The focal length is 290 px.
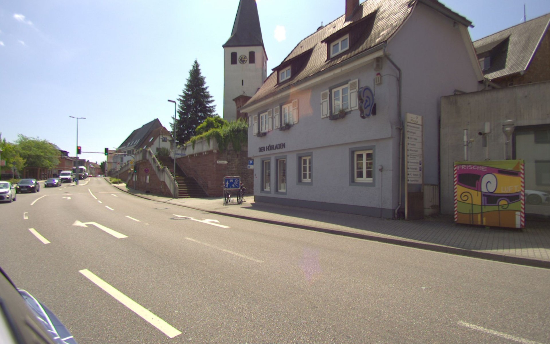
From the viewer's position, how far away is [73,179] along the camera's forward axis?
6268 centimetres

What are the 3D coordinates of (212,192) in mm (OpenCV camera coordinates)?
(-5077, 1845, 25004)

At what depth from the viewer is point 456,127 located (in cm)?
1075

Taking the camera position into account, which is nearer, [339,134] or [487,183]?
[487,183]

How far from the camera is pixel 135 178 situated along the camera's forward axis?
4222cm

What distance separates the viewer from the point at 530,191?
7.54m

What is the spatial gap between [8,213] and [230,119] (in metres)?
36.1

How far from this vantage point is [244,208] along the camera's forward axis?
14.9m

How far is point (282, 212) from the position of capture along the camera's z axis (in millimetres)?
12757

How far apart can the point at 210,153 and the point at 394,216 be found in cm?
1872

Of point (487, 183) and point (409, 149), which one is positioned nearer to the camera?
point (487, 183)

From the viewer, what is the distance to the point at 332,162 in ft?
39.6

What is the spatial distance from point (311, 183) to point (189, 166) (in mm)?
20393

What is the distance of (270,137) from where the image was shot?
52.5ft

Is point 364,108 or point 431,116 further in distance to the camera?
point 431,116

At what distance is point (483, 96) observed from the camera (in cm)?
1025

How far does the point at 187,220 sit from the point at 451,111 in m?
11.0

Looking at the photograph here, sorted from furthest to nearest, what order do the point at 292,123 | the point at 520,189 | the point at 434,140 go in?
the point at 292,123 → the point at 434,140 → the point at 520,189

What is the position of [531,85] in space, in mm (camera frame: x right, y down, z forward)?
(8631, -2749, 9469)

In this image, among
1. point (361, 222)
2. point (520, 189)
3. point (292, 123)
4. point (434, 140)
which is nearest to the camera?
point (520, 189)

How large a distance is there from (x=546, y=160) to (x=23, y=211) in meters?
22.5

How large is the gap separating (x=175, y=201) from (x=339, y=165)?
1504cm

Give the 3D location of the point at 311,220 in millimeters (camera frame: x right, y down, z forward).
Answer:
(1480, 1734, 10347)
